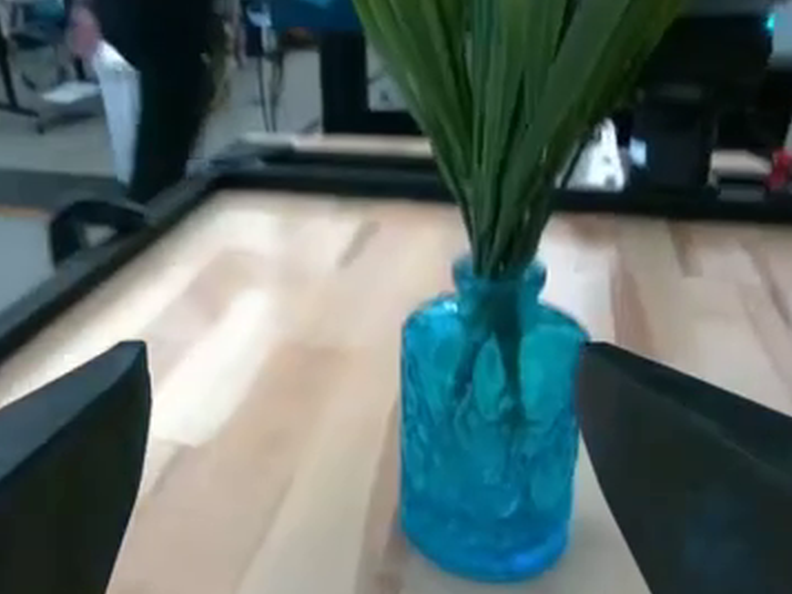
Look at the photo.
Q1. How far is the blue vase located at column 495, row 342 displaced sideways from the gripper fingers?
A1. Right by 0.050 m

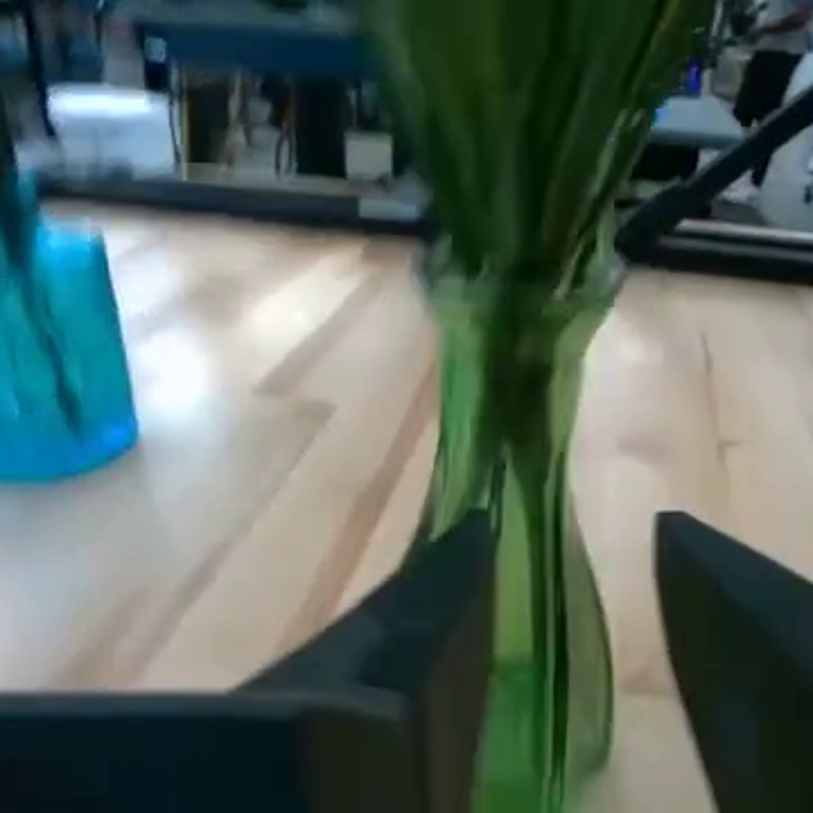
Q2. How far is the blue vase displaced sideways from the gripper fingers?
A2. Left by 0.180 m

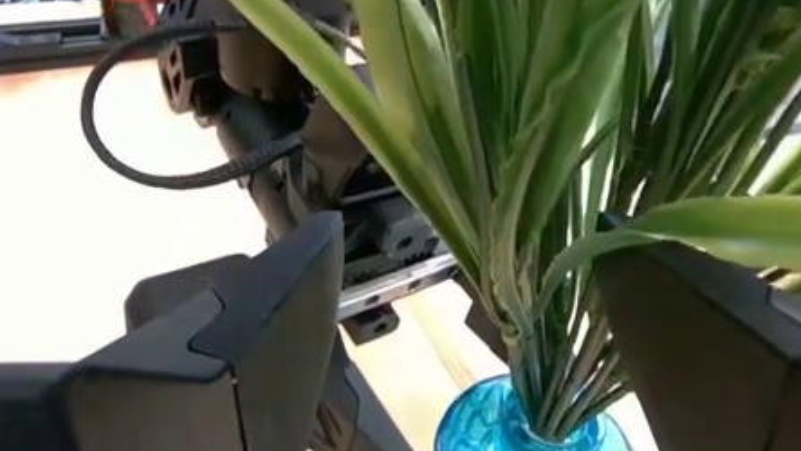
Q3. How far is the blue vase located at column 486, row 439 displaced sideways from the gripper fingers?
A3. Right by 0.008 m

